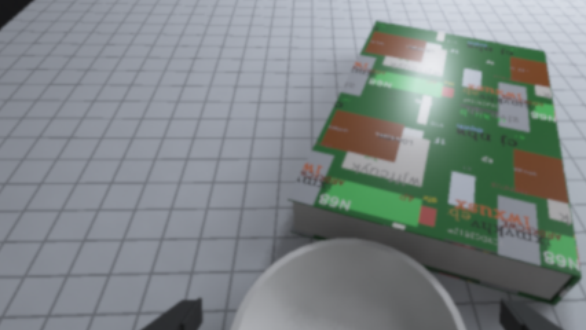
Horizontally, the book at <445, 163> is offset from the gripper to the right.
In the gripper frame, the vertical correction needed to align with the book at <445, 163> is forty-three millimetres up.
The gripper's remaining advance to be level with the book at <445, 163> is sixty-six millimetres.
